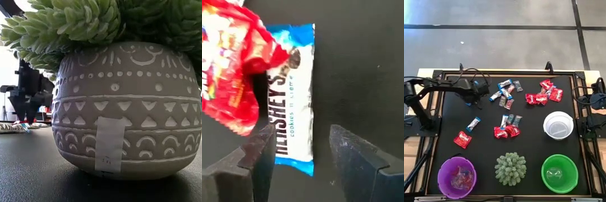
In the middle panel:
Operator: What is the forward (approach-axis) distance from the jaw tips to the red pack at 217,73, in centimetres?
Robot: 0.8 centimetres.
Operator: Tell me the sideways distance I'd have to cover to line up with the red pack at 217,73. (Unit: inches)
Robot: Left 2.0 inches.
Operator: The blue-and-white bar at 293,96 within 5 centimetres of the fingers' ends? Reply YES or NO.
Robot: YES.
